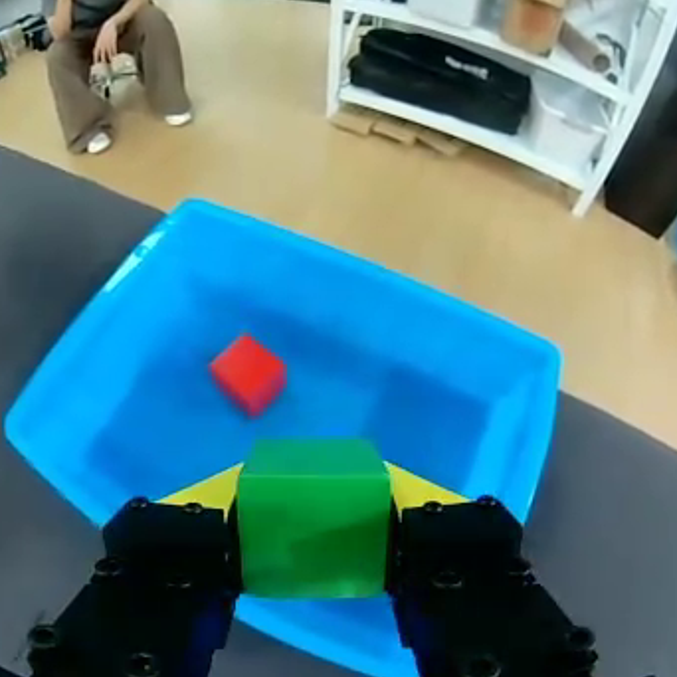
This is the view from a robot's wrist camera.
Input: Leaving out the nearer of the green cube located at (313, 499) and the red cube located at (246, 371) to the camera, is the red cube located at (246, 371) the one left?
Output: yes
Input: Is it false that the red cube located at (246, 371) is closer to the camera than the green cube located at (313, 499)?
Output: yes
Input: In standard image coordinates, where y grows downward, which of the green cube located at (313, 499) or the red cube located at (246, 371) has the larger y value?
Output: the green cube
